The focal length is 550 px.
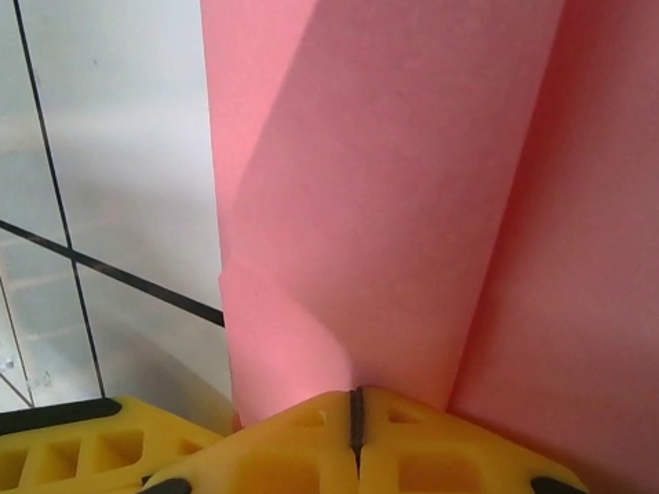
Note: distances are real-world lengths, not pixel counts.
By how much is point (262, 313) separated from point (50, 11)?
10.2cm

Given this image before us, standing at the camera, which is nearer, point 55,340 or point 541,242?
point 541,242

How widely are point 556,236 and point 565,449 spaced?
0.095ft

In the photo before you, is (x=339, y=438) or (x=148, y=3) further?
(x=148, y=3)

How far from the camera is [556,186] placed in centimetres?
6.1

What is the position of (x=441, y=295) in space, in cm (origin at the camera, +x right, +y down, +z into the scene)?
(1.6, 0.7, 7.6)

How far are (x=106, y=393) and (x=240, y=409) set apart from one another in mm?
89

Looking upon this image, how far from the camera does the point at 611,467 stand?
0.067 meters

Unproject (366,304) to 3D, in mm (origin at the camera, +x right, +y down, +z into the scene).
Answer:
(6, 9, 86)

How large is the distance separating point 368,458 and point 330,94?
0.050 metres

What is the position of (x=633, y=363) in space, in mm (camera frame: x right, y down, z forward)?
(35, 13, 61)

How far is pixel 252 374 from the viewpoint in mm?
118

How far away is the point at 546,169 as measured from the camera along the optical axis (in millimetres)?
61

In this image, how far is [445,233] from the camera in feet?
0.236

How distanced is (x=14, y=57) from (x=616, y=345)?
0.182 m

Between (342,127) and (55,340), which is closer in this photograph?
(342,127)

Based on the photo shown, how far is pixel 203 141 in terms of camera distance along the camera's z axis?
4.28 inches

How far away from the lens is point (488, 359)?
7.5 centimetres

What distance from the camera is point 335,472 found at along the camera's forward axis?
6.7 centimetres

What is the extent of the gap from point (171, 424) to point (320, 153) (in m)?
0.077

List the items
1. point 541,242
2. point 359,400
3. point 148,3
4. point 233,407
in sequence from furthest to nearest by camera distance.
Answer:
1. point 233,407
2. point 148,3
3. point 359,400
4. point 541,242

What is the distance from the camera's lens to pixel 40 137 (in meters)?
0.171

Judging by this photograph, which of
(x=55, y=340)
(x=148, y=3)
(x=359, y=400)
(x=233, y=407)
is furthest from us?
(x=55, y=340)
